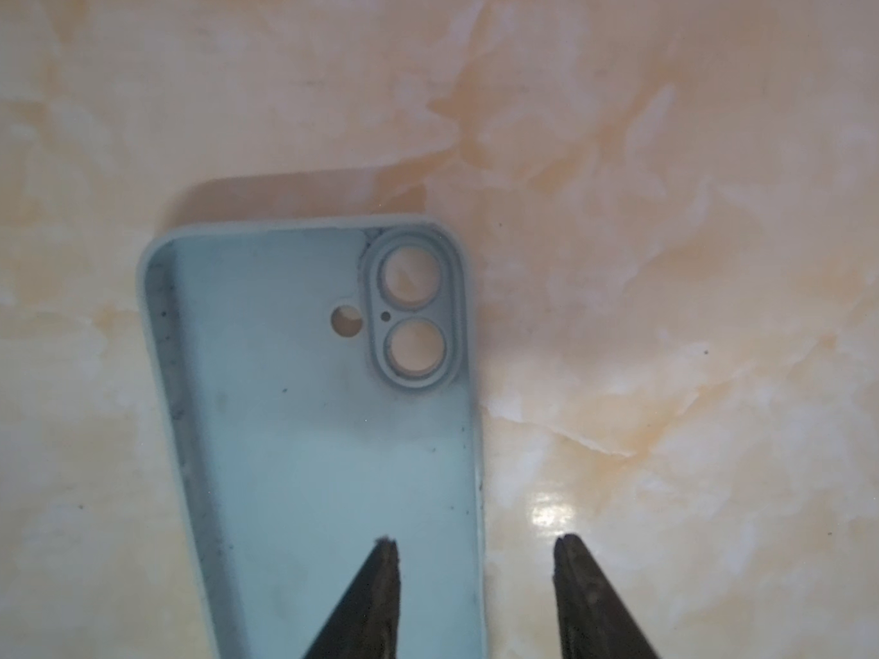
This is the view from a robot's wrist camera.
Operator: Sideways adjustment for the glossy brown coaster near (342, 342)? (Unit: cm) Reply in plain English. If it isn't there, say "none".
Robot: none
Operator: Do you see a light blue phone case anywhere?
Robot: yes
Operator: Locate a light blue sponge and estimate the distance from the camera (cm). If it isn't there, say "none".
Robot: none
